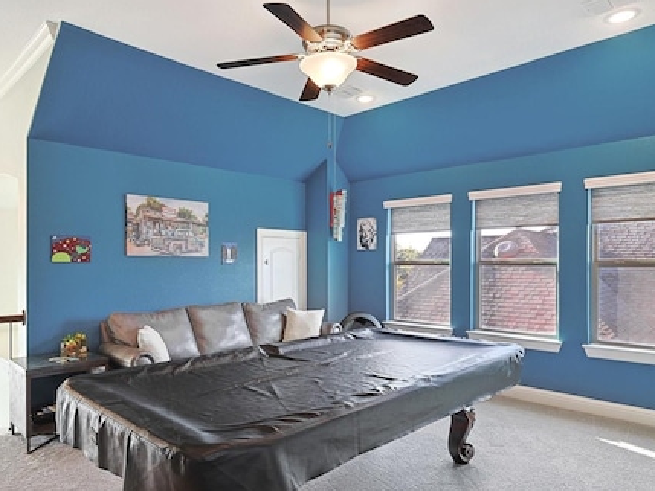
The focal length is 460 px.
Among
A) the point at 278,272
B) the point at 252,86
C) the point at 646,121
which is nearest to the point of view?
the point at 646,121

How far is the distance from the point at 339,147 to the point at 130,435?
16.1 ft

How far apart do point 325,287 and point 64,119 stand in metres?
3.46

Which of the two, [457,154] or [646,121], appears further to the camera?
[457,154]

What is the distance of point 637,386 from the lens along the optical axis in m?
3.96

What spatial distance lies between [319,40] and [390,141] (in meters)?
2.98

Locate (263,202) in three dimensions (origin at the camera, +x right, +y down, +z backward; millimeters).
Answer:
(-810, -538, -5841)

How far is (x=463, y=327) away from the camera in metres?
5.19

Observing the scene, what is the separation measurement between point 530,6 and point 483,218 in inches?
95.5

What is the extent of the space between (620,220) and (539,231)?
0.75 metres

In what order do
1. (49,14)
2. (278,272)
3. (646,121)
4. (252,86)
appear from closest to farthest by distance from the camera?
(49,14)
(646,121)
(252,86)
(278,272)

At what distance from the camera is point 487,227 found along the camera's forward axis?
5118 mm

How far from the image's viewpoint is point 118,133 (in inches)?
173

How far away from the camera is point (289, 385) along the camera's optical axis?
2319 millimetres

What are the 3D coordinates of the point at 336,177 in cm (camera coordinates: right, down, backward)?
(13, -90, -623)

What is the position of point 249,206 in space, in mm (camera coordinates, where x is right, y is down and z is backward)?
(-960, -468, -5698)

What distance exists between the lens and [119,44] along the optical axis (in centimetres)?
370

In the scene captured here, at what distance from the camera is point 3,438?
12.0ft

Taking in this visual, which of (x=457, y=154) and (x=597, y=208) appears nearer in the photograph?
(x=597, y=208)

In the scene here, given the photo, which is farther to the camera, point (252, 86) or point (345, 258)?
point (345, 258)

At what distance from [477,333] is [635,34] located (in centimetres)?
305

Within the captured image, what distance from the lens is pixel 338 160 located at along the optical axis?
618cm

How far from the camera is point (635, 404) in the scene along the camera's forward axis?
3.95m
